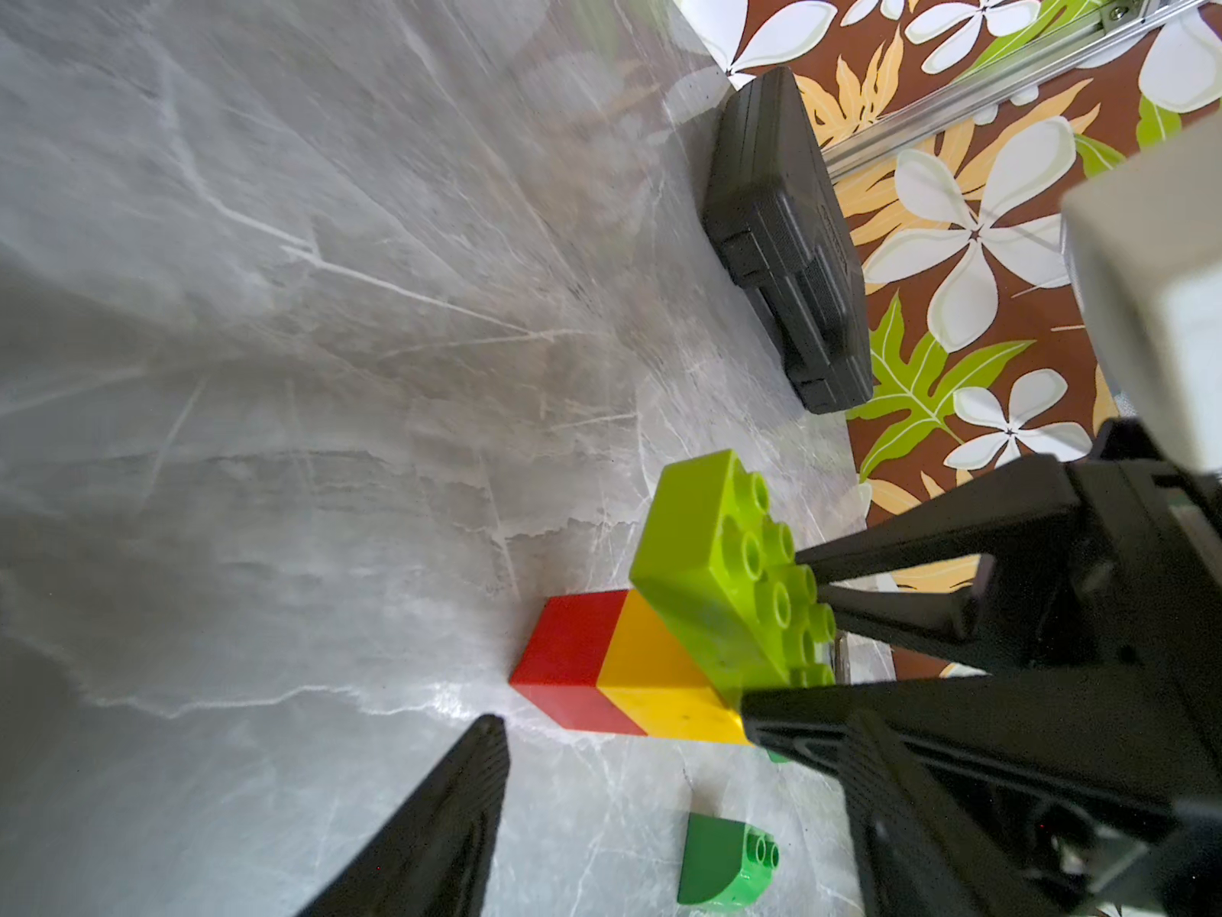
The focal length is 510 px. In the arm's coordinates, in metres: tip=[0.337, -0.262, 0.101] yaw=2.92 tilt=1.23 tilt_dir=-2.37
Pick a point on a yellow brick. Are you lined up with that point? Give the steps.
Yellow brick: at (650, 679)
Going straight down, the gripper lands at: (403, 736)
Gap right in the image ≈ 0.031 m
Gap up in the image ≈ 0.013 m
Image right, in the arm's axes = (cos(yaw), sin(yaw)) = (cos(2.92), sin(2.92)) = (-0.976, 0.220)
Image up, in the arm's axes = (-sin(yaw), cos(yaw)) = (-0.220, -0.976)
Move = gap right × image right + gap up × image up = 0.031 × (-0.976, 0.220) + 0.013 × (-0.220, -0.976) = (-0.033, -0.006) m
New position = tip + move = (0.337, -0.262) + (-0.033, -0.006) = (0.304, -0.268) m
Distance to move = √((-0.033)² + (-0.006)²) = 0.034 m
Lined up (within 0.02 m)? 0.034 ≥ 0.02, so no
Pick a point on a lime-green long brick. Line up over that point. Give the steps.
Lime-green long brick: at (721, 578)
Going straight down, the gripper lands at: (403, 736)
Gap right in the image ≈ -0.003 m
Gap up in the image ≈ 0.027 m
Image right, in the arm's axes = (cos(yaw), sin(yaw)) = (cos(2.92), sin(2.92)) = (-0.976, 0.220)
Image up, in the arm's axes = (-sin(yaw), cos(yaw)) = (-0.220, -0.976)
Move = gap right × image right + gap up × image up = -0.003 × (-0.976, 0.220) + 0.027 × (-0.220, -0.976) = (-0.003, -0.027) m
New position = tip + move = (0.337, -0.262) + (-0.003, -0.027) = (0.334, -0.289) m
Distance to move = √((-0.003)² + (-0.027)²) = 0.027 m
Lined up already (within 0.02 m)? 0.027 ≥ 0.02, so no
